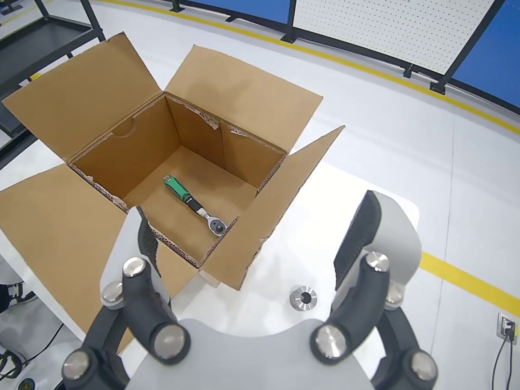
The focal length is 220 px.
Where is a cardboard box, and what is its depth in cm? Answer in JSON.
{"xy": [61, 216], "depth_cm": 28.9}
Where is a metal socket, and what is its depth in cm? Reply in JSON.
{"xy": [301, 299], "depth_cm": 40.5}
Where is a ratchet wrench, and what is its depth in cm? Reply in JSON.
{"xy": [194, 204], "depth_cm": 47.4}
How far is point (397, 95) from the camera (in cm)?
176.2
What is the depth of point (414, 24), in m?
1.579
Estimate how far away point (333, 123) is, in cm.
158.2
